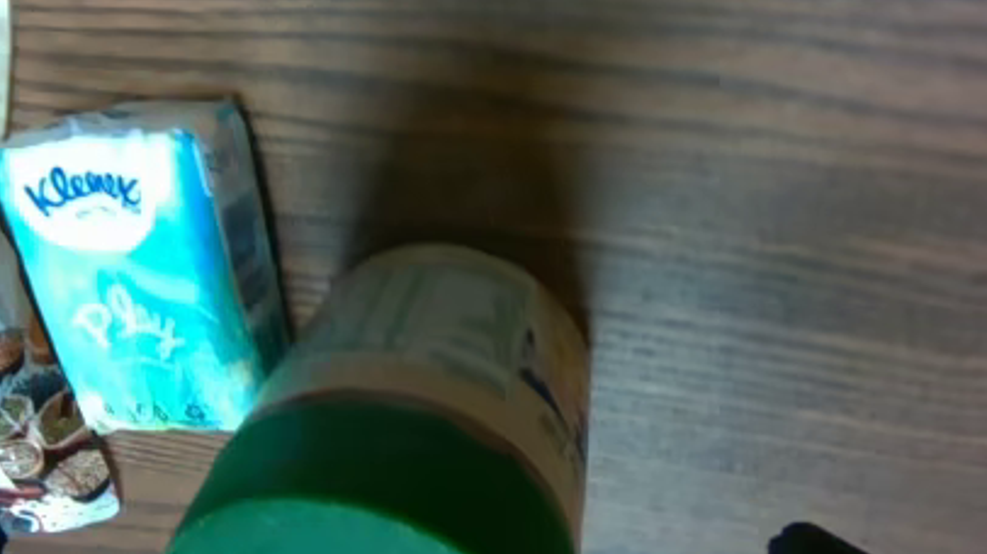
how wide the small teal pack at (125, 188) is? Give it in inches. 2.1 inches or so.
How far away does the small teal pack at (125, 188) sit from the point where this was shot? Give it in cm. Roughly 16.2 centimeters from the viewpoint.
